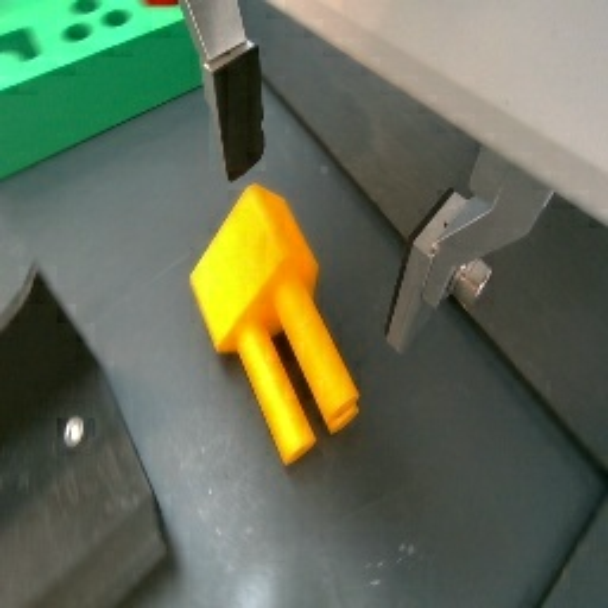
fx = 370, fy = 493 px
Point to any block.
(x=269, y=305)
